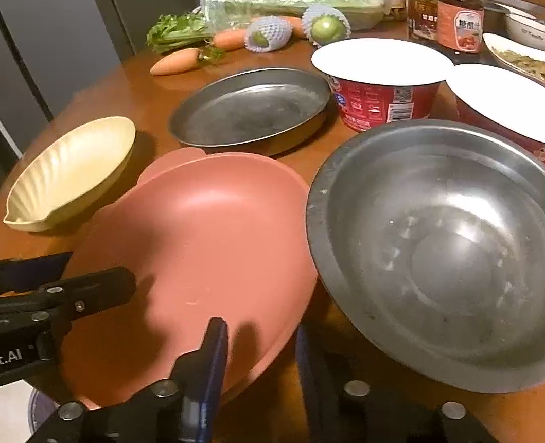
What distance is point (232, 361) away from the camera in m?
0.128

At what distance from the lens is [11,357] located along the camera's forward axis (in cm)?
6.8

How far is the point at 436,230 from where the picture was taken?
0.161 meters

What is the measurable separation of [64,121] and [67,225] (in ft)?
0.949

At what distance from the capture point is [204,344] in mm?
97

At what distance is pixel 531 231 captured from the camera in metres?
0.131

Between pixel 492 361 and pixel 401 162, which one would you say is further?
pixel 401 162

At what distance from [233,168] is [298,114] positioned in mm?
105

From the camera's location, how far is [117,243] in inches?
6.79

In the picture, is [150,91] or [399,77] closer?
[399,77]

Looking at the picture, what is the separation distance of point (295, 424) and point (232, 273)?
0.082 metres

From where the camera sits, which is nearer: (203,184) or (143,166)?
(203,184)

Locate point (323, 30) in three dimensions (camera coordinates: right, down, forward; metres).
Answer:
(0.065, -0.242, 0.344)

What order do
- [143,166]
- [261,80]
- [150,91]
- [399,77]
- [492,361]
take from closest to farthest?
1. [492,361]
2. [399,77]
3. [143,166]
4. [261,80]
5. [150,91]

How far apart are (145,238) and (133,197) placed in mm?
27

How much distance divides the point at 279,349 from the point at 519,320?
11.7 cm

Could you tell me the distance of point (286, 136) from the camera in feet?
0.695

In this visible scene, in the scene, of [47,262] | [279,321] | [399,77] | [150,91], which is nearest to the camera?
[279,321]

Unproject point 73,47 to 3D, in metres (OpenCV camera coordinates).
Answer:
(-0.644, -0.589, 0.779)

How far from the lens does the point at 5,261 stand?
135 mm

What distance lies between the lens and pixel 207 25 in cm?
43.4

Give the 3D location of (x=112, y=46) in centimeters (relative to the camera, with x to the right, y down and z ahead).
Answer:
(-48.0, -54.8, 77.6)

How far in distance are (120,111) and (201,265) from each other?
0.295m
